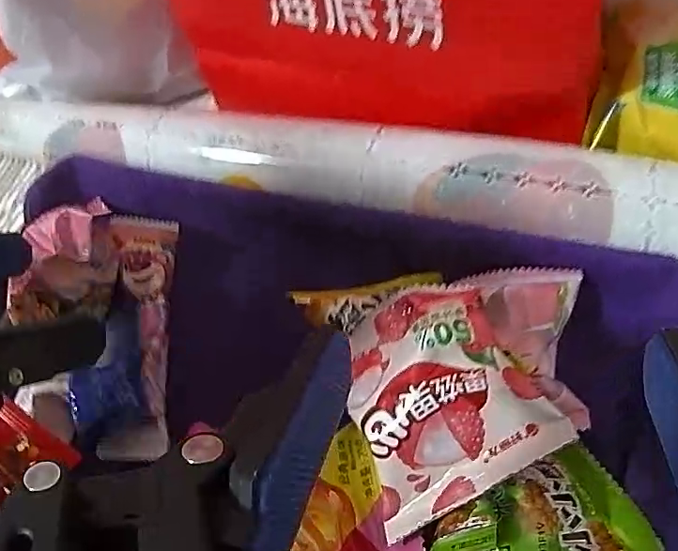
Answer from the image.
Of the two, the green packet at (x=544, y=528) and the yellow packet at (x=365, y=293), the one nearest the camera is the green packet.
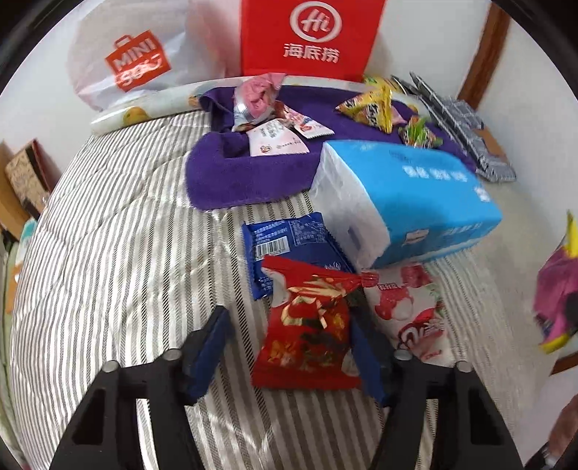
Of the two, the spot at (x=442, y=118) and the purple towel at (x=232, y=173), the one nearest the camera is the purple towel at (x=232, y=173).
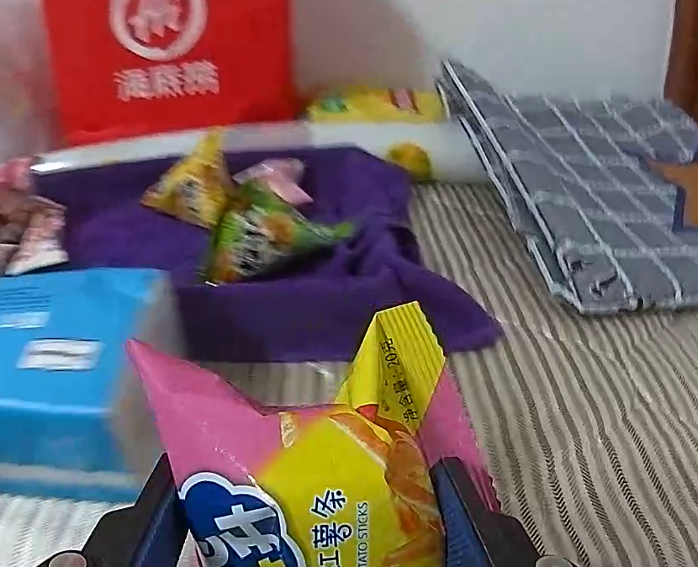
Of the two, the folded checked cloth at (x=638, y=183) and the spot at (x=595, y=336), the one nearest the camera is the spot at (x=595, y=336).
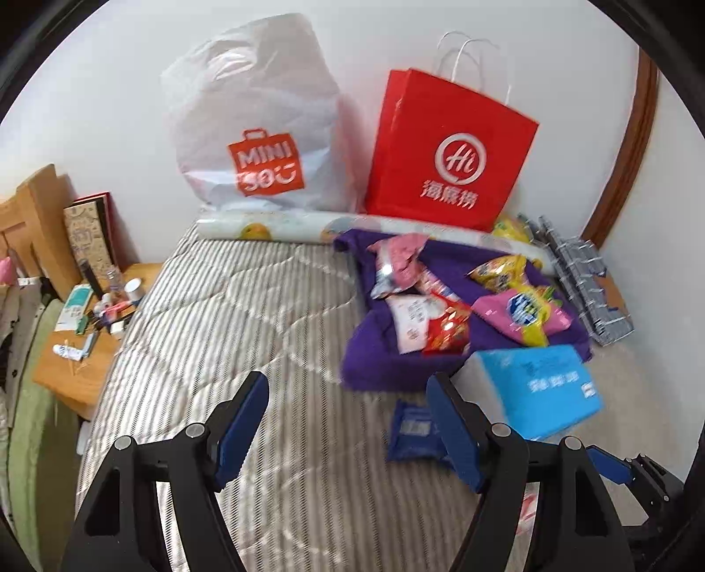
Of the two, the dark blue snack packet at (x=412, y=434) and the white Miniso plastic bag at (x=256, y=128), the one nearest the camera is the dark blue snack packet.
